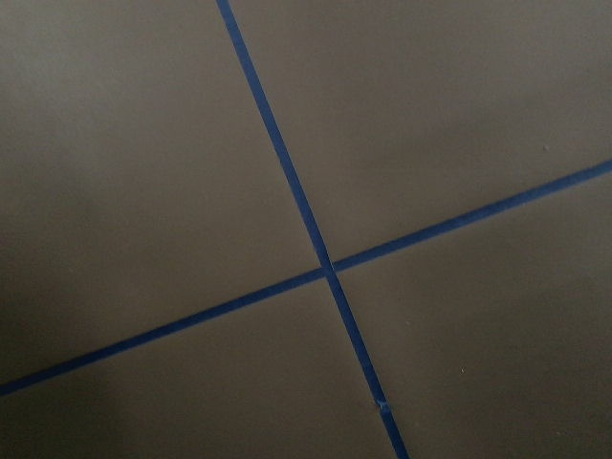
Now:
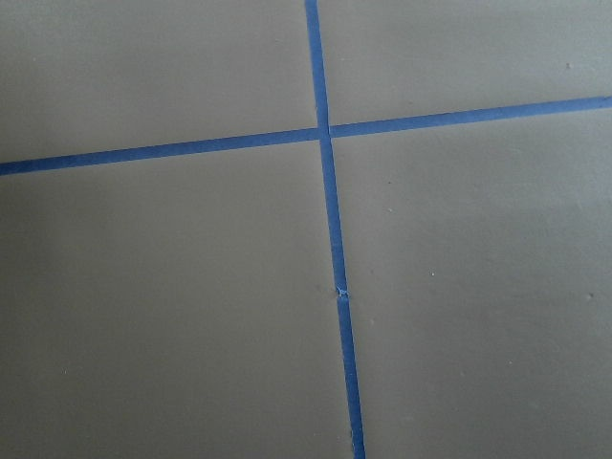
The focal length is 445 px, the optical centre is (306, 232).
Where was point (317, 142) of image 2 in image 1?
[324, 279]
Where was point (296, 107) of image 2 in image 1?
[298, 253]
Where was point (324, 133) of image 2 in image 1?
[328, 270]
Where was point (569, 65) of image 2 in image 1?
[546, 147]
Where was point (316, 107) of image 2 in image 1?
[315, 249]
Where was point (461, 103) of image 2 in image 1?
[448, 211]
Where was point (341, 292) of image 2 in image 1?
[382, 404]
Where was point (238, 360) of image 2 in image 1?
out of view
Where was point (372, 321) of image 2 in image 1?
[416, 424]
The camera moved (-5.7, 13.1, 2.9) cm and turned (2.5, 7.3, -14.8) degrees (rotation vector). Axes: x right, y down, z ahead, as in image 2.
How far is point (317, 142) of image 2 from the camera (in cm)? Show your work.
In image 1: (324, 279)
Lens distortion: small
Without the rotation = (324, 279) rotated by (-2.5, -7.3, 14.8) degrees = (252, 295)
Parallax in y = 295 - 142 = 153 px
Pixels from centre = 295 - 232 = 63 px
Depth = (focal length * move down - pixels from centre * move ahead) / parallax = (445 * 13.1 - 63 * 2.9) / 153 = (5829.5 - 182.7) / 153 = 5646.8 / 153 = 36.9 cm
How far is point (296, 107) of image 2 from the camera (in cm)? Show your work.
In image 1: (298, 253)
Lens distortion: small
Without the rotation = (298, 253) rotated by (-2.5, -7.3, 14.8) degrees = (234, 263)
Parallax in y = 263 - 107 = 156 px
Pixels from centre = 263 - 232 = 31 px
Depth = (focal length * move down - pixels from centre * move ahead) / parallax = (445 * 13.1 - 31 * 2.9) / 156 = (5829.5 - 89.9) / 156 = 5739.6 / 156 = 36.8 cm
